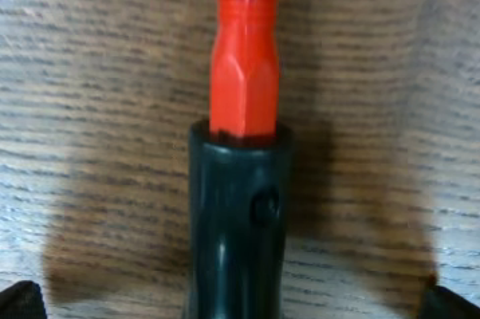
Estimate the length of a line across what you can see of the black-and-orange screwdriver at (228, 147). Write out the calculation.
Real size ≈ 1.7 cm
Opposite edges: (189, 146), (290, 149)
Size in the image = √((290 - 189)² + (149 - 146)²) = 101 px
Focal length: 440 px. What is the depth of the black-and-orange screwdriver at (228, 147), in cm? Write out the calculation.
Distance = focal length · real size / size in the image = 440 · 1.7 / 101 = 7.4 cm
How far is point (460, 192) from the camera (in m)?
0.087
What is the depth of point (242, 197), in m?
0.070
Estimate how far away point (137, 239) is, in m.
0.094
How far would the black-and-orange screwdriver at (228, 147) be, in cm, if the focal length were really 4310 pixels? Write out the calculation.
Distance = focal length · real size / size in the image = 4310 · 1.7 / 101 = 72.5 cm
